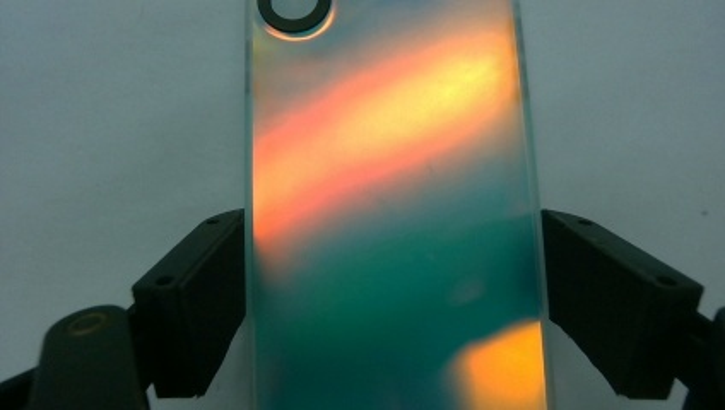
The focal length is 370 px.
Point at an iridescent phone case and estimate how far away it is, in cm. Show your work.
Location: (394, 240)
Endpoints: (252, 205), (536, 205)
Size in the image = 536 - 252 = 284 px
True size ≈ 6.9 cm
Distance from the camera = focal length * true size / size in the image = 370 * 6.9 / 284 = 9.0 cm
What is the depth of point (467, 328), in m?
0.088
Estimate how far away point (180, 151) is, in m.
0.107
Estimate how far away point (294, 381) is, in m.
0.084
